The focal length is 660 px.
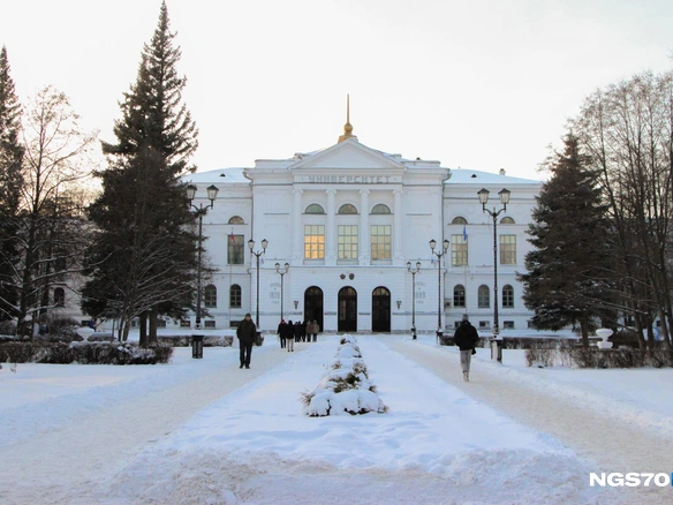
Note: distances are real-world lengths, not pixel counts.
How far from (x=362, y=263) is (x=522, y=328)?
56.6ft

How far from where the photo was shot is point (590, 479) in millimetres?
6987

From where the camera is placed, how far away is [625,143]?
23.7 meters

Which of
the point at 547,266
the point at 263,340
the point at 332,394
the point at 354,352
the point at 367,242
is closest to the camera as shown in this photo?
the point at 332,394

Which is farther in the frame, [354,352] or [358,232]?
[358,232]

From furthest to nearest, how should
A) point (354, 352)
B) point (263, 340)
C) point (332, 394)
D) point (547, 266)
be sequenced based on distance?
1. point (263, 340)
2. point (547, 266)
3. point (354, 352)
4. point (332, 394)

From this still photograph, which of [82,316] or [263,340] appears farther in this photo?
[82,316]

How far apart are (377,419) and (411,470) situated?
2.88m

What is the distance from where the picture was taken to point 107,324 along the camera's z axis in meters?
63.9

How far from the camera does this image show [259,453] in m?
7.41

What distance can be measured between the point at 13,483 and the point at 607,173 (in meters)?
22.8

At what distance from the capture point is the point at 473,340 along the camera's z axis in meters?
17.8

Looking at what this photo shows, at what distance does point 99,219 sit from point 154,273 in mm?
3819

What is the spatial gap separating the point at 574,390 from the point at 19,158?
22851 mm

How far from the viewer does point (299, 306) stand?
61462mm

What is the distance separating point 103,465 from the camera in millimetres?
7904

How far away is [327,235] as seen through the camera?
62.0 metres

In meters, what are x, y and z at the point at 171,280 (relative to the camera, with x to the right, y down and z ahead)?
(-7.44, 1.27, 29.80)

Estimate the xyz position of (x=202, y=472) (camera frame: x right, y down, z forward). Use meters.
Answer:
(-1.38, 2.25, 6.78)

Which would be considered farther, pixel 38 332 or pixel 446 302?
pixel 446 302

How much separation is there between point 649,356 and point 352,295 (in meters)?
42.3

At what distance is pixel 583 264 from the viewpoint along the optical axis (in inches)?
1228

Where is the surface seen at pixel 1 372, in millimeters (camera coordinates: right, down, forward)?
(-9078, 3267, 18055)
